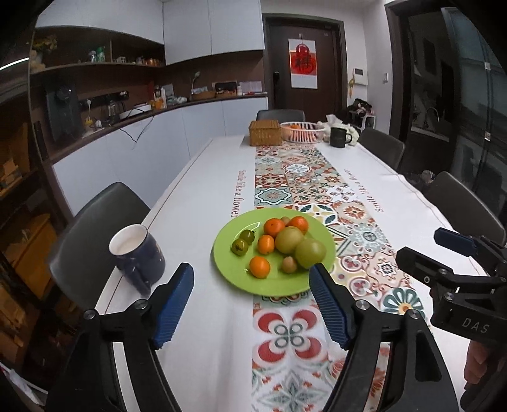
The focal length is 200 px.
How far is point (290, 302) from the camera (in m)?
0.26
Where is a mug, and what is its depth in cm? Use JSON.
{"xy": [138, 255], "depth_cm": 25.9}
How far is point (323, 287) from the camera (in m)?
0.09
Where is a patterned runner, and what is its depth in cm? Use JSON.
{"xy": [296, 362], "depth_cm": 18.8}
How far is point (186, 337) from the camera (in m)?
0.22
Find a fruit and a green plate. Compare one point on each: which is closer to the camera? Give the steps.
Fruit: at (291, 236), depth ≈ 31.3 cm
Green plate: at (279, 284), depth ≈ 27.6 cm
Comparison: 27.6 < 31.3
Closer to the camera: green plate
